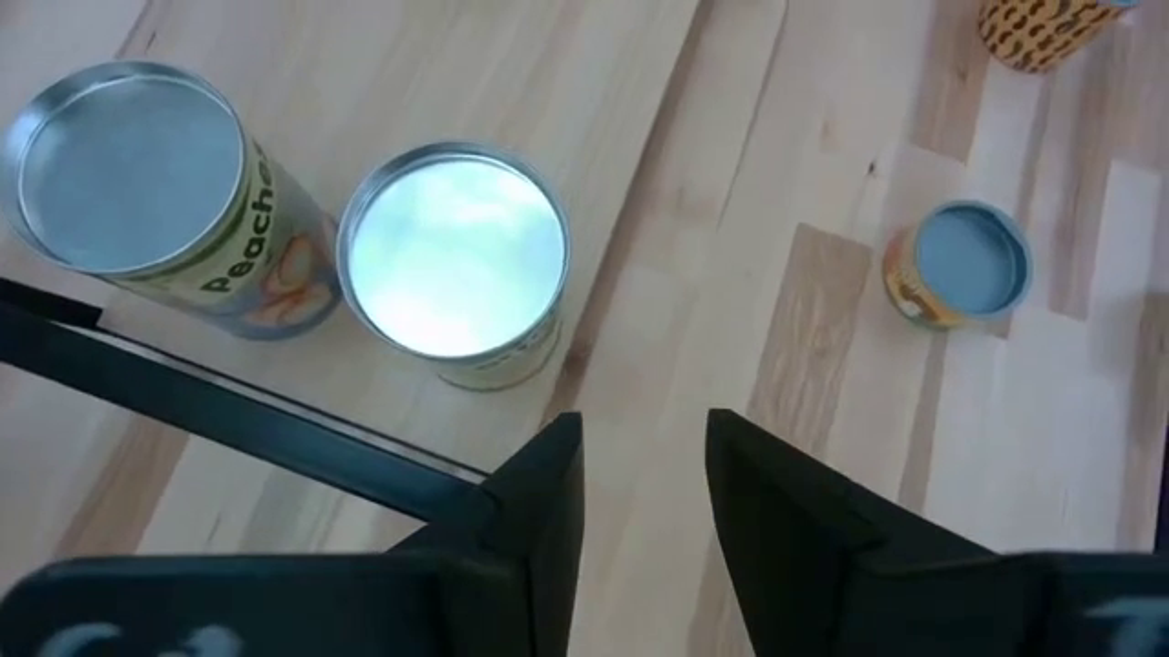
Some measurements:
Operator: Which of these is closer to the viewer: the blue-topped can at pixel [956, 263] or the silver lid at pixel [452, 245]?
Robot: The silver lid is the nearer one.
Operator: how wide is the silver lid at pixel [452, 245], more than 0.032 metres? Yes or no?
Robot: Yes.
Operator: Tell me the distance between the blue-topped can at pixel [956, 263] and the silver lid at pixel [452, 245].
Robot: I'd say 272 millimetres.
